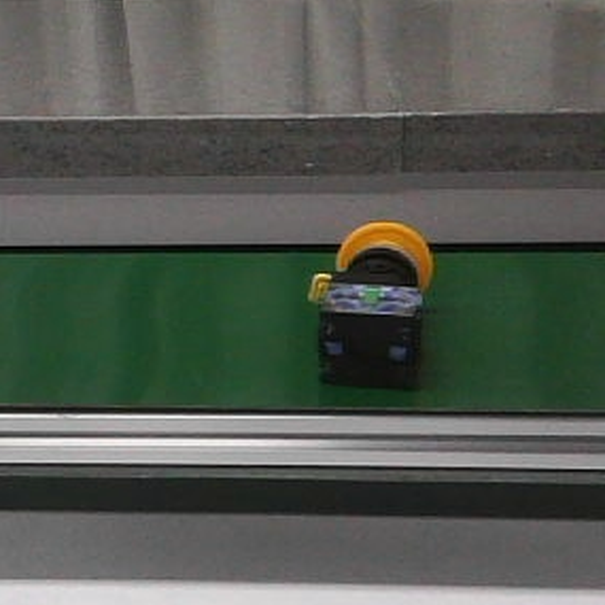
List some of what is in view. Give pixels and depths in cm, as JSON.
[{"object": "green belt conveyor", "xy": [141, 359], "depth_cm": 39.1}]
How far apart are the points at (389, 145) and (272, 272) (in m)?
0.21
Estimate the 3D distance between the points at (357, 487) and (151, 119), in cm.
31.3
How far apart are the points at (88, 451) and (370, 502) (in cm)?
12.3
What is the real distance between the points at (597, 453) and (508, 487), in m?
0.07
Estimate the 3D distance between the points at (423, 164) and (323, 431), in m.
0.34
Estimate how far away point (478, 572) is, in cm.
38.2
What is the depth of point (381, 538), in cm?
40.1
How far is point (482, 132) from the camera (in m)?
0.64
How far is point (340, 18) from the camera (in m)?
1.23
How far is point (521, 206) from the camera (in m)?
0.68
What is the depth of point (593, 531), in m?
0.40
